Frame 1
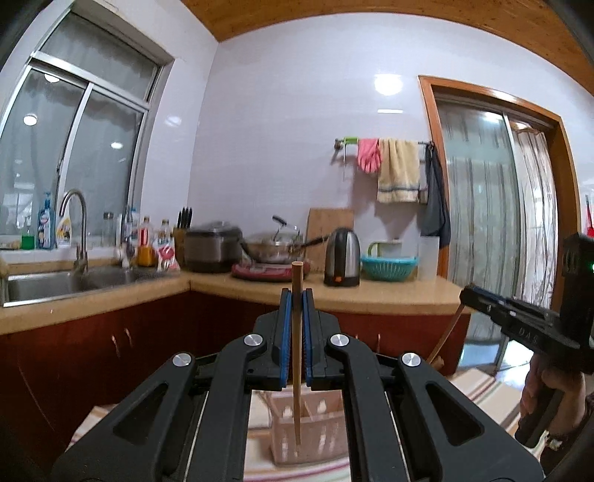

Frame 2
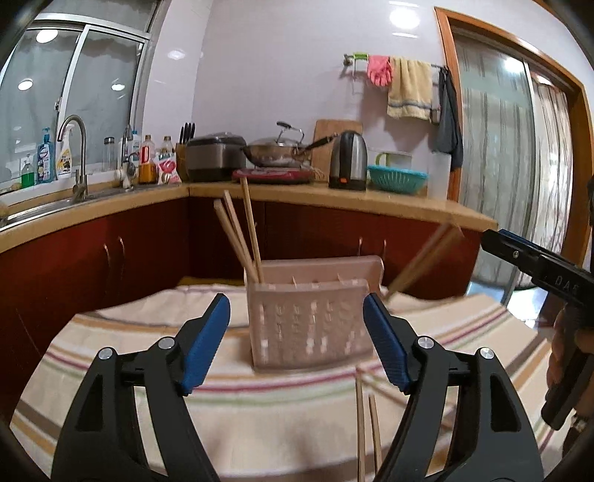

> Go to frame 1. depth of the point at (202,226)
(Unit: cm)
107.5cm
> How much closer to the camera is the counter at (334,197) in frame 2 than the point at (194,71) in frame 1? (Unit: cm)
73.5cm
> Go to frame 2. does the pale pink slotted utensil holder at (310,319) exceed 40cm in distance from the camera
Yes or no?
No
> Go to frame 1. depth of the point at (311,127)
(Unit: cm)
132.0cm
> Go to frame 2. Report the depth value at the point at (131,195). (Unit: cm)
59.2cm
